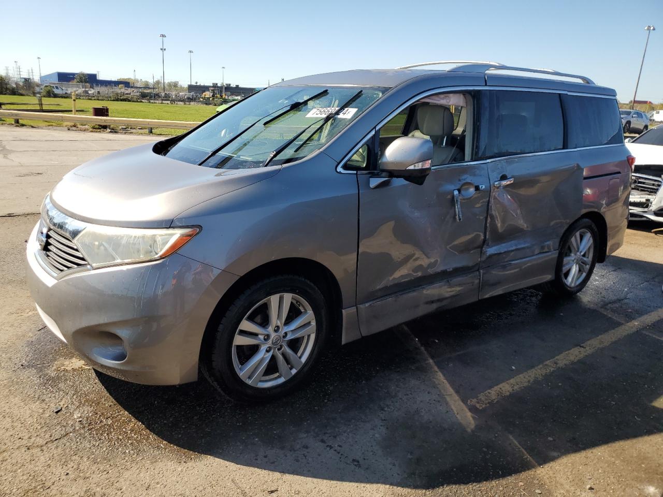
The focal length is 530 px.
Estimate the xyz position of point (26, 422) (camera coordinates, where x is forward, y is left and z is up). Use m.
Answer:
(2.80, 1.62, -0.92)

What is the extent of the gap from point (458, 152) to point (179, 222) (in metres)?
2.09

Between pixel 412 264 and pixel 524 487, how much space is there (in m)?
1.45

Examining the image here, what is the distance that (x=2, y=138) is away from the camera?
52.2 feet

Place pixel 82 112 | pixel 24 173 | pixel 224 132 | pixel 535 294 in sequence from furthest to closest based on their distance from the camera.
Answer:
1. pixel 82 112
2. pixel 24 173
3. pixel 535 294
4. pixel 224 132

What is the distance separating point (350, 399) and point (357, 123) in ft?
5.50

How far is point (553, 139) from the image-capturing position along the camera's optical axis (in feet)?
14.5

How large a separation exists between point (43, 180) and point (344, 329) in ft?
27.3

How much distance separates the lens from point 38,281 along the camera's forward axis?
2857mm

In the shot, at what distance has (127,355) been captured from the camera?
2.60 metres

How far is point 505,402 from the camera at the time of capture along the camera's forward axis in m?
3.28

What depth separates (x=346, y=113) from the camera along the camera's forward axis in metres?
3.36

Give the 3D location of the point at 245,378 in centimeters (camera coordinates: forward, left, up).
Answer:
(292, 48, -72)

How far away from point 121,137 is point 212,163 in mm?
17229

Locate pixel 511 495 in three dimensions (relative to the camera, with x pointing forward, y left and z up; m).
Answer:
(2.49, -0.85, -1.17)

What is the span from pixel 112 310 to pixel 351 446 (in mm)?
1401

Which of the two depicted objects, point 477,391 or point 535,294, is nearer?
point 477,391

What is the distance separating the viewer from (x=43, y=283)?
9.18 feet

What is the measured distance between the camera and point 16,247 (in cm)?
566

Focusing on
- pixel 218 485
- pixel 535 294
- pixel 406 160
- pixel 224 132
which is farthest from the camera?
pixel 535 294

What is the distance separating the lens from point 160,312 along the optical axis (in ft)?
8.23

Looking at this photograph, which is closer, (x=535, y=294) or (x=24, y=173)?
(x=535, y=294)

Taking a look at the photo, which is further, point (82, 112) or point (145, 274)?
point (82, 112)
